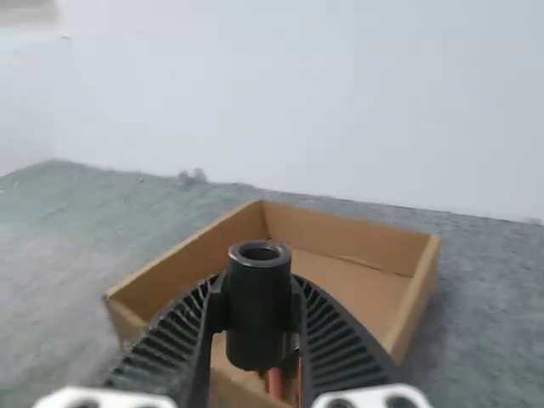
More than 30 cm between the camera and the point at (277, 182)?
(1) No (2) Yes
(2)
From this vantage point, how far off is the black sleeve located at (257, 302)?
(1) 11.1 cm (2) 46.1 cm (3) 22.7 cm
(1)
How far back from the lens is the point at (132, 168)?
(1) 398.7 cm (2) 52.0 cm (3) 202.2 cm (4) 102.5 cm
(2)
Depth of the point at (338, 202) from the viewer?
(1) 39.1 cm (2) 77.2 cm (3) 300.1 cm (4) 152.2 cm
(1)
